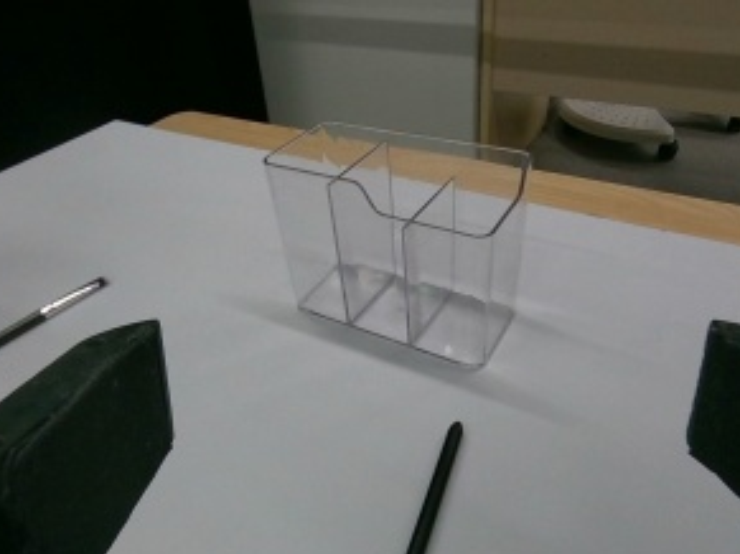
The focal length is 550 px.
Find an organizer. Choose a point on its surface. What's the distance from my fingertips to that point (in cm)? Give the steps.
Where the fingertips would meet: pixel (421, 347), depth ≈ 11.2 cm
Organizer: pixel (357, 191), depth ≈ 26.3 cm
Ahead = object depth − fingertip depth = 26.3 − 11.2 = 15.1 cm
Right of the fingertips ≈ -1.8 cm
Down from the fingertips ≈ -6.3 cm
Straight-line distance = √(ahead² + right² + down²) = √(15.1² + (-1.8)² + (-6.3)²) = 16.5 cm
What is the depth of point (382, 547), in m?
0.226
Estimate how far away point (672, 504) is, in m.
0.230
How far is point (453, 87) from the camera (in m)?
1.489
